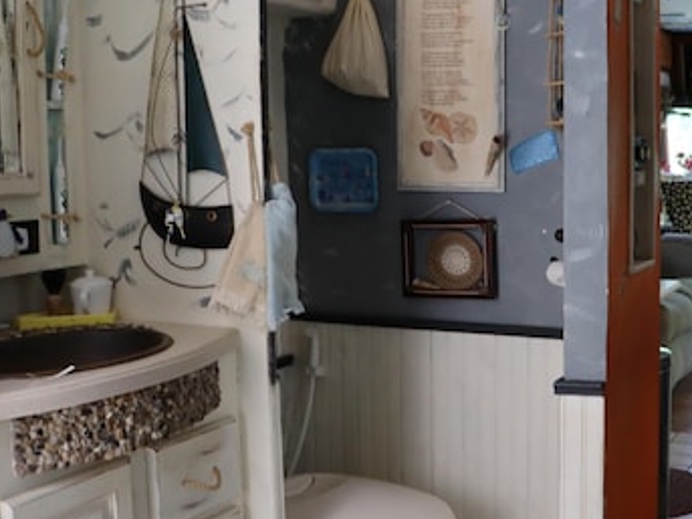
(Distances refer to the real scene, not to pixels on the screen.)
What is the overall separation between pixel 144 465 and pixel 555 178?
1454 mm

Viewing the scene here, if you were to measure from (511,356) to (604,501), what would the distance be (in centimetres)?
84

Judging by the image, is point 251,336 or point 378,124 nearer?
point 251,336

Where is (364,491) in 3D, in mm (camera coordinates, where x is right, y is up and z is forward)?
(50, -623, 3115)

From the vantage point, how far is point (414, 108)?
3.40 m

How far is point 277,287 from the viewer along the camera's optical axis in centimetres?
264

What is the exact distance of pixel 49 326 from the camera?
267 cm

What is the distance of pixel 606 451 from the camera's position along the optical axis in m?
2.53

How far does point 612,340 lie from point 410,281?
3.34ft

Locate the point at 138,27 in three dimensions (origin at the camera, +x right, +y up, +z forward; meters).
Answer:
(-0.48, 0.54, 2.74)

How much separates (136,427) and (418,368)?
1.37m

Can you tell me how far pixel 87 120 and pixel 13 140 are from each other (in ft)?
0.70

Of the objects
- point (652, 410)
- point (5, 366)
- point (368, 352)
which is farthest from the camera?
point (368, 352)

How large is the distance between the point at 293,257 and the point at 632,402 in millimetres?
888

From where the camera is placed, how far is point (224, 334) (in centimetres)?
259

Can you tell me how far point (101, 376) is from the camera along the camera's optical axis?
2.17 meters

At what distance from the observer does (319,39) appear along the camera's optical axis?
3484 millimetres

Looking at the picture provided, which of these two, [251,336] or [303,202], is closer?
[251,336]

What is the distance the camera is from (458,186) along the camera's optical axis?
3.36 m

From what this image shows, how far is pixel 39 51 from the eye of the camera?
2.72 metres

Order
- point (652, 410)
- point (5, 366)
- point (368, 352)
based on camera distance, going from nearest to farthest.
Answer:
point (5, 366), point (652, 410), point (368, 352)

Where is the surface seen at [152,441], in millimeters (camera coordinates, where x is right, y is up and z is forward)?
(-381, -360, 2333)

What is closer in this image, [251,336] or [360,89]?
[251,336]
